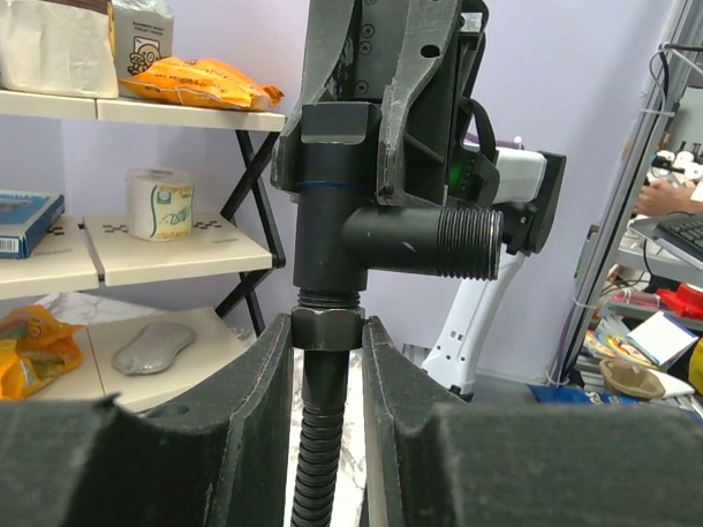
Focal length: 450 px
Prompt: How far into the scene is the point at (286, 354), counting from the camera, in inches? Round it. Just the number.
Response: 5

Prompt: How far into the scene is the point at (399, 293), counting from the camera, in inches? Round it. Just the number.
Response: 35

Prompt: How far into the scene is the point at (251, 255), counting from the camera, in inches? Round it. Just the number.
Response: 27

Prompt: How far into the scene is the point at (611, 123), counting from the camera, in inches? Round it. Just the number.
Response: 29

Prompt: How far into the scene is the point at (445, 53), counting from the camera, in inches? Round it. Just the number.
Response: 8

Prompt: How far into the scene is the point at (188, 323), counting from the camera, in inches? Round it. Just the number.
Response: 34

